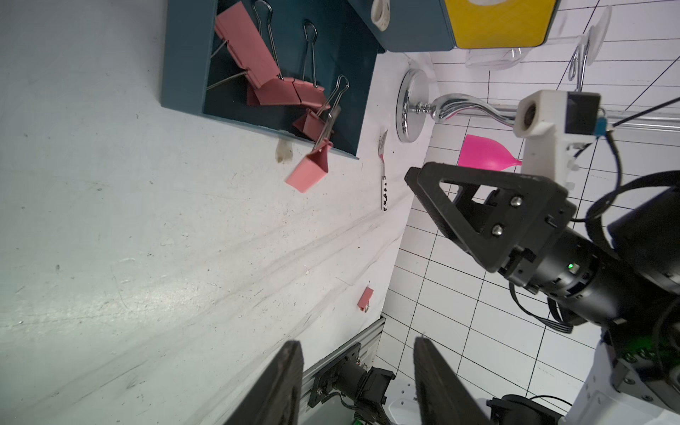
Operator: Give me the range from the camera to the surface at column 495, row 157. (Unit: centimeters) Digits only.
Robot: 53.1
Operator: Quick check: how far is the surface at column 192, row 189 from the surface at column 582, row 256 in centimeters? Digits only.
Robot: 29.8
Operator: Distance from camera to the surface at column 396, row 156: does it exceed 30cm?
Robot: yes
Operator: Are the camera and the surface at column 202, row 270 separated by more than 50cm?
Robot: no
Operator: How far away from the viewer does the surface at column 582, row 256 sit in centimeters? Digits only.
Robot: 15.9
Operator: From the camera, how far is the surface at column 192, row 189 in centimeters? Digits only.
Robot: 20.5
Operator: depth of the surface at column 518, row 129
(Unit: centimeters) Digits only.
Robot: 17.6
Operator: What is the true 3D distance from the surface at column 518, row 129 to the surface at column 202, row 270 in centimeters? Digits only.
Robot: 29.5
